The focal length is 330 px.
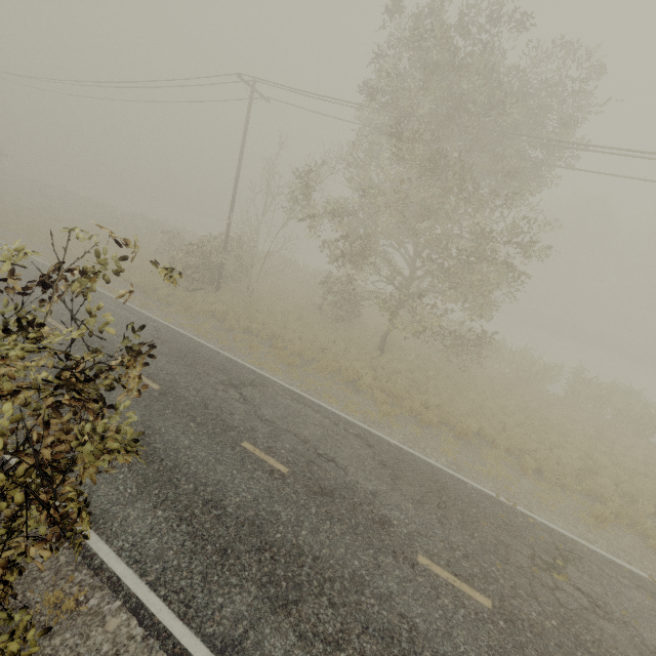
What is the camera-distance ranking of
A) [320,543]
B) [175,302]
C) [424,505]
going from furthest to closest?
[175,302]
[424,505]
[320,543]

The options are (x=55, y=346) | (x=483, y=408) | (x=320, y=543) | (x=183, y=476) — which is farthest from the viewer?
(x=483, y=408)

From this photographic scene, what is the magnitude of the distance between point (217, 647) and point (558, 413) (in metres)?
17.0

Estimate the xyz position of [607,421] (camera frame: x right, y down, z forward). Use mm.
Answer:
(13878, 4660, 16297)

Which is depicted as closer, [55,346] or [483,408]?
[55,346]

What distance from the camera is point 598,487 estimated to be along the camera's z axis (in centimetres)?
1082

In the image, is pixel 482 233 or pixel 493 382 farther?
pixel 493 382

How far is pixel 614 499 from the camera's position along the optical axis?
10617 mm

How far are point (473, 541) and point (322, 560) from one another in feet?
12.4

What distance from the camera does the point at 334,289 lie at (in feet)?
65.0

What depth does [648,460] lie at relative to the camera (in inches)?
544

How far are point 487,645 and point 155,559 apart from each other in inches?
239

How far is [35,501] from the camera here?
316 cm

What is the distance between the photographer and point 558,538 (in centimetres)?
858

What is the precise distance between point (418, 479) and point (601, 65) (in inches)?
629

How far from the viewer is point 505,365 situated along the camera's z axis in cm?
2058

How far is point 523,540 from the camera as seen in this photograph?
26.8 feet

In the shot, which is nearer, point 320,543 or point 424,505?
point 320,543

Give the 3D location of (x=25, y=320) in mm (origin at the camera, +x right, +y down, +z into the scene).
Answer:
(-2808, -71, 3041)

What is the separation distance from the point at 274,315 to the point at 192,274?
5.43 metres

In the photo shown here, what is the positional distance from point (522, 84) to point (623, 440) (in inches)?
614
